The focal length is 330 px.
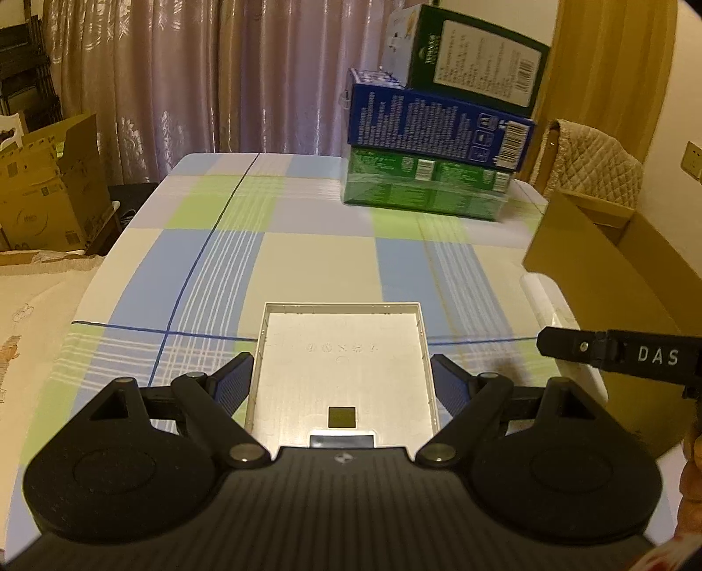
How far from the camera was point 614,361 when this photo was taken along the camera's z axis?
0.343 ft

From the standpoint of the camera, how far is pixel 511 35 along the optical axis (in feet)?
1.003

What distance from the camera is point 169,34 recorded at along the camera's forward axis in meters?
0.937

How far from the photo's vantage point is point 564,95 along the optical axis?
537 millimetres

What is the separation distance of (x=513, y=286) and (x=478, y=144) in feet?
0.684

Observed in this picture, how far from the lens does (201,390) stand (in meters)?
0.085

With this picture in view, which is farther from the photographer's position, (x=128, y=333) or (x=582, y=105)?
(x=582, y=105)

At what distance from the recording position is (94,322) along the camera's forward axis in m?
0.273

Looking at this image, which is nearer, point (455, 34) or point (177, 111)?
point (455, 34)

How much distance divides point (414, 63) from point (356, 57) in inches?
39.58

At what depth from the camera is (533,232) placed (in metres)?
0.510

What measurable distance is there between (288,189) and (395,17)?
0.356 metres

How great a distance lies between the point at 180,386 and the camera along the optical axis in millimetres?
86

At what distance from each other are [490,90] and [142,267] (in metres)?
0.510

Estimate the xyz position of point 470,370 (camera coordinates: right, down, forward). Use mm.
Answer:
(120, 88, 290)

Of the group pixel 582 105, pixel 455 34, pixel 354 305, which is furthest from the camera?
pixel 582 105

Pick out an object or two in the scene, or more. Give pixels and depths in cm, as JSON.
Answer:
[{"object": "shallow white square cover", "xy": [342, 352], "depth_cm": 15.9}, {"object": "checked tablecloth", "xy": [316, 264], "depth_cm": 38.1}]

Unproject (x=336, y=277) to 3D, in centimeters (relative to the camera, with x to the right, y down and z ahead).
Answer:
(-0.9, -0.2, 36.9)
